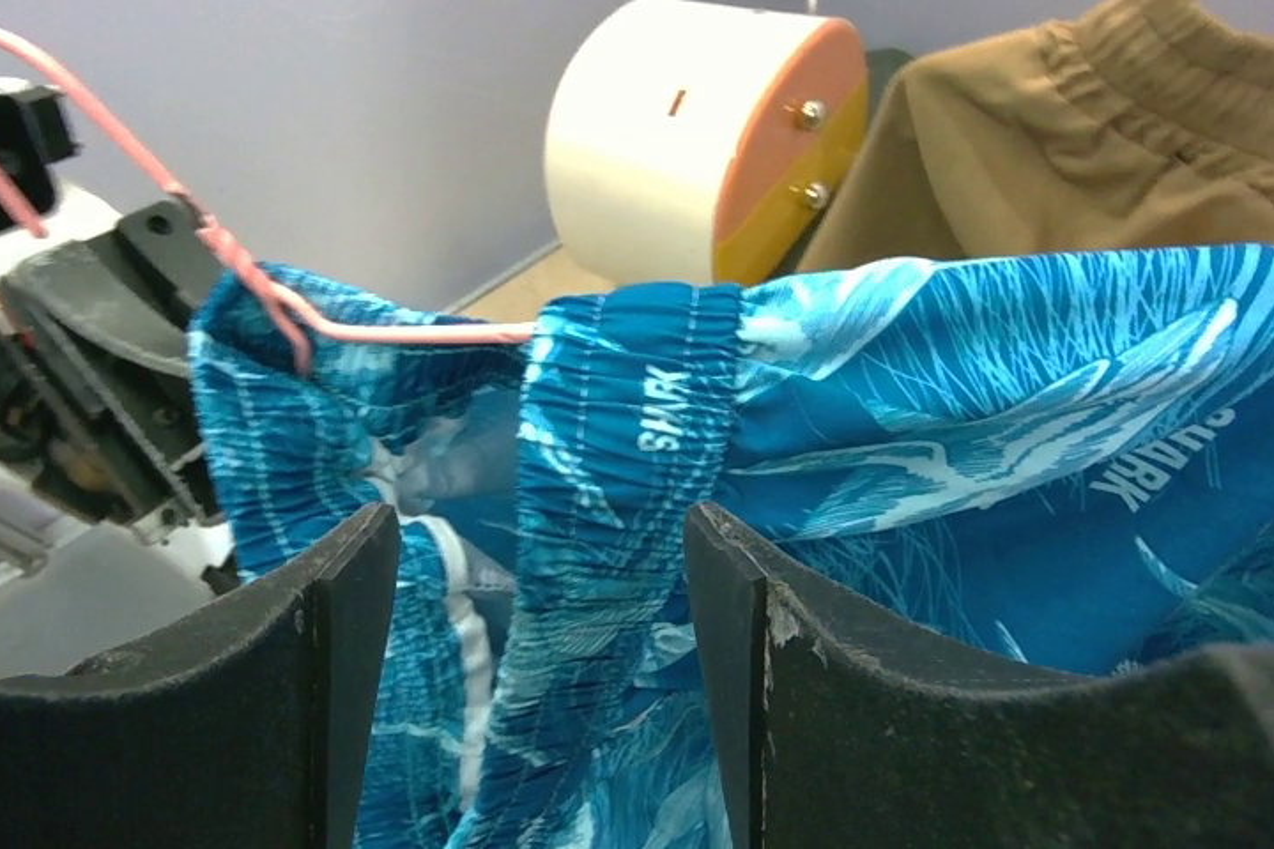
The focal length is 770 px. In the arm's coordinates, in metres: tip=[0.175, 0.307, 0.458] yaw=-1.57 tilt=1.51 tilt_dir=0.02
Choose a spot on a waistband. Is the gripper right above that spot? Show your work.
Waistband: at (1188, 66)
Spot straight below the gripper: (540, 515)
Gap right in the picture ≈ 0.199 m
Gap up in the picture ≈ 0.164 m
Picture right, in the arm's axes = (cos(yaw), sin(yaw)) = (cos(-1.57), sin(-1.57)) = (0.001, -1.000)
Picture up, in the arm's axes = (-sin(yaw), cos(yaw)) = (1.000, 0.001)
Move = gap right × picture right + gap up × picture up = 0.199 × (0.001, -1.000) + 0.164 × (1.000, 0.001) = (0.164, -0.199) m
Target = tip + move = (0.175, 0.307) + (0.164, -0.199) = (0.339, 0.108) m
Distance to move = √(0.164² + (-0.199)²) = 0.258 m
Lined up (within 0.02 m)? 0.258 ≥ 0.02, so no
